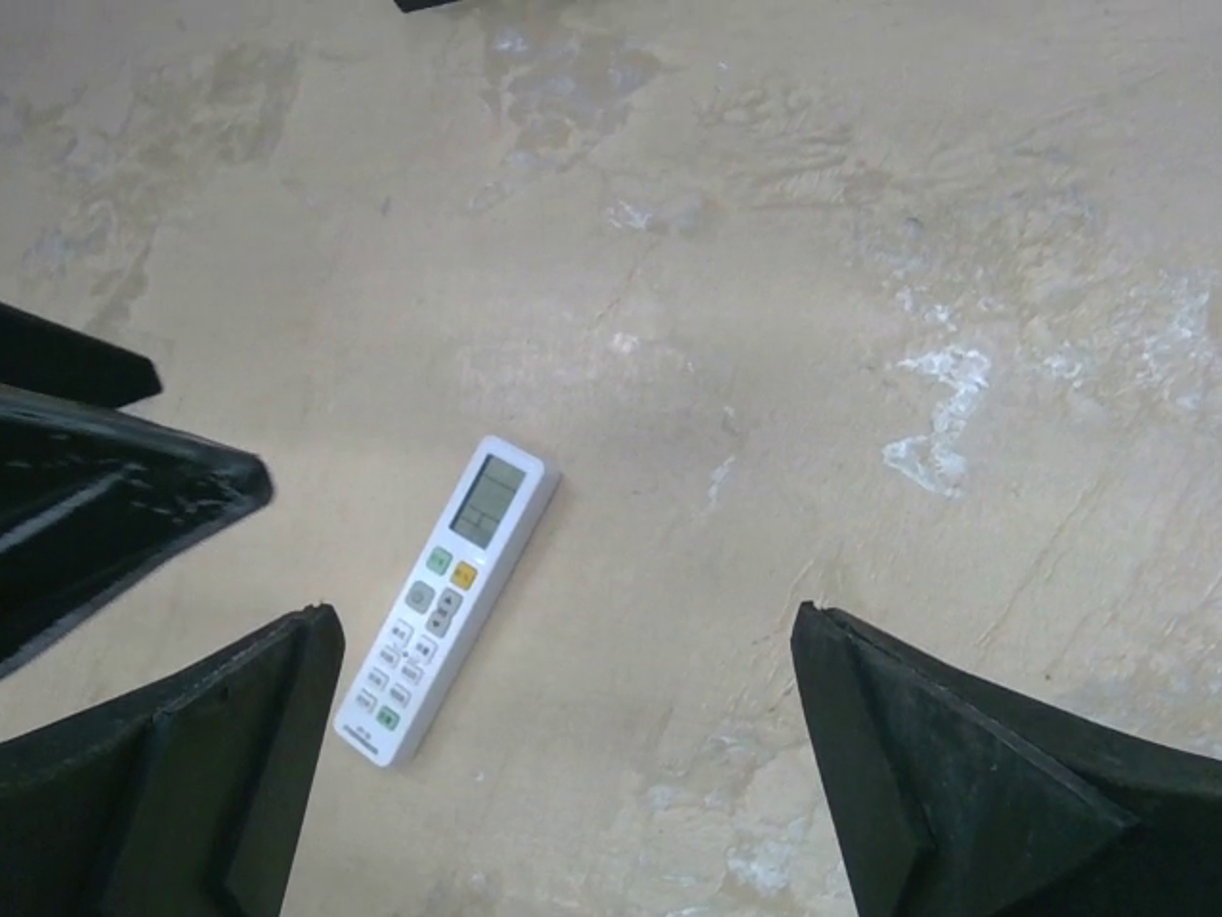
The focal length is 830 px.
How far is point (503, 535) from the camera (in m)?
0.356
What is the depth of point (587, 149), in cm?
40.4
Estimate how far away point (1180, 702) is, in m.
0.275
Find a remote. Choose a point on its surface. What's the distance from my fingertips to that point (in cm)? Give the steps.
Where the fingertips would meet: at (566, 617), depth ≈ 14.8 cm
Remote: at (457, 577), depth ≈ 35.7 cm
Forward = object depth - fingertip depth = 35.7 - 14.8 = 20.9 cm
Right of the fingertips ≈ -5.0 cm
Down from the fingertips ≈ 2.0 cm
Distance = sqrt(forward^2 + right^2 + down^2) = sqrt(20.9^2 + (-5.0)^2 + 2.0^2) = 21.6 cm
